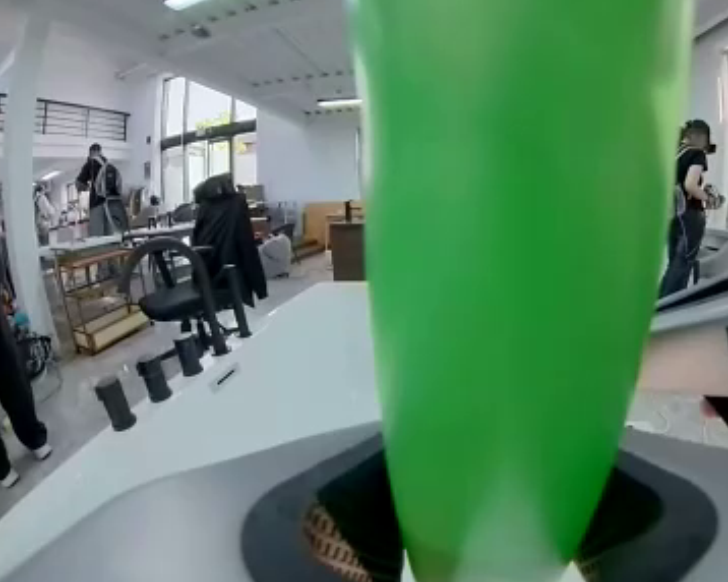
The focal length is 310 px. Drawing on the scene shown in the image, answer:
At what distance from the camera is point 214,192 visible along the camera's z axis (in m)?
1.93

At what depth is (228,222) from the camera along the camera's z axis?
72.04 inches

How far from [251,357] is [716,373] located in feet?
2.84

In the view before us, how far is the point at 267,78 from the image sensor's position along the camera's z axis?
400.1 centimetres

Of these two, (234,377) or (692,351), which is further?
(234,377)

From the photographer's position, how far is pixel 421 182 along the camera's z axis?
4.5 centimetres

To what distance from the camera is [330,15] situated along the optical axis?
2.32 meters

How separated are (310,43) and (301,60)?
0.44 m

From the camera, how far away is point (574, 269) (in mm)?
38

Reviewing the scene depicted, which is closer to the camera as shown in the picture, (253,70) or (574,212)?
(574,212)

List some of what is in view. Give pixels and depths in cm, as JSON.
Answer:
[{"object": "bottle", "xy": [511, 218], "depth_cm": 3.9}]

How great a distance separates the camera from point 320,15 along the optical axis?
7.571 ft

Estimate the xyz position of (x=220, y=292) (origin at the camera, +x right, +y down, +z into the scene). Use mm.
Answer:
(-819, 12, 1803)

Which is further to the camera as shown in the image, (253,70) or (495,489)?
(253,70)

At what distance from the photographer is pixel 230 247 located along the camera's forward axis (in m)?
1.82

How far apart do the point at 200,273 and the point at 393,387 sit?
0.75 meters

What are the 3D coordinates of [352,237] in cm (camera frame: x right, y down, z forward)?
(-9.9, -43.2, 252.1)

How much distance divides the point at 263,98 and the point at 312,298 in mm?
4775
